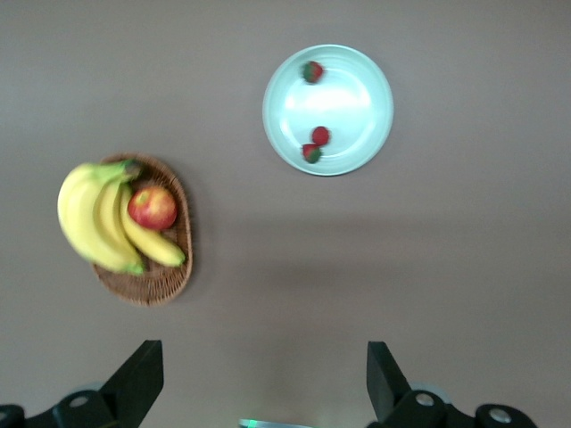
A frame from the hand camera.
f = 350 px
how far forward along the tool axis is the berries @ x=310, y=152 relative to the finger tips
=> 40.1 cm
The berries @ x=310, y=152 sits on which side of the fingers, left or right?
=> Right
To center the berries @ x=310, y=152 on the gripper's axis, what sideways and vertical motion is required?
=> Right: 4.6 cm and up: 13.1 cm
